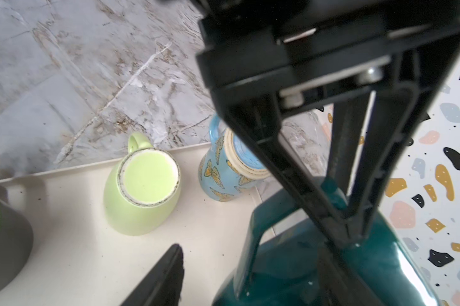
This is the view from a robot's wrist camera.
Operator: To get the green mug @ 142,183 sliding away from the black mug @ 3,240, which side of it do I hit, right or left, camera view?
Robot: Left.
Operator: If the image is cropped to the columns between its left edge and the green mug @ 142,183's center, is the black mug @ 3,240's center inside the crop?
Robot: Yes.
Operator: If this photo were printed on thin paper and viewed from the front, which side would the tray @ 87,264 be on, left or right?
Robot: Left.
